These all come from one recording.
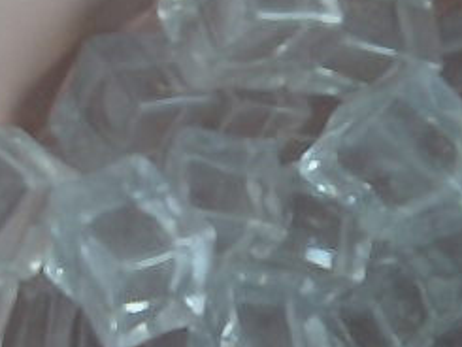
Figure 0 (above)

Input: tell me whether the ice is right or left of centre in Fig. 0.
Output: left
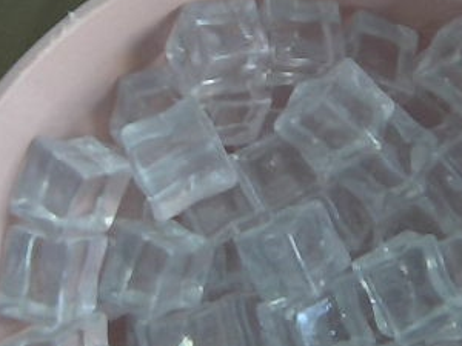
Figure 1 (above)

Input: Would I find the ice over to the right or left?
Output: left
